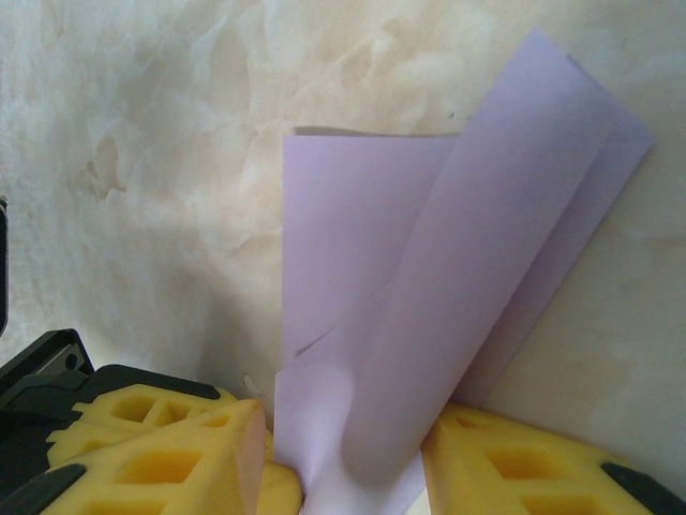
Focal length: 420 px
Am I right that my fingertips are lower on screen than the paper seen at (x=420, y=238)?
yes
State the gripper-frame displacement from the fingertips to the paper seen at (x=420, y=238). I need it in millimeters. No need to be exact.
right: 14 / up: 41 / forward: 6
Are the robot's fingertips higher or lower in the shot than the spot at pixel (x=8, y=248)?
lower
